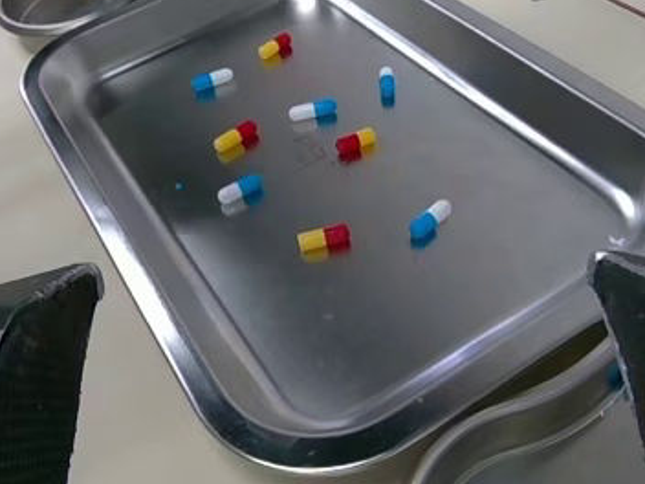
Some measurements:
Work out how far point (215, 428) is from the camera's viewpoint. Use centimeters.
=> Depth: 22 cm.
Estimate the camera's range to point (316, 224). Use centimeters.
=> 31 cm or so.
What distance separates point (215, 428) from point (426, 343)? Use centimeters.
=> Around 8 cm.
